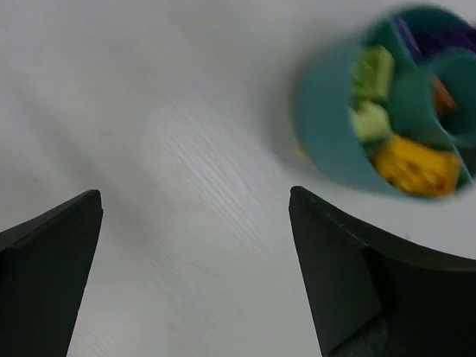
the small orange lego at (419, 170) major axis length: 6.3 centimeters
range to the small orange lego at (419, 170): 22.3 centimeters
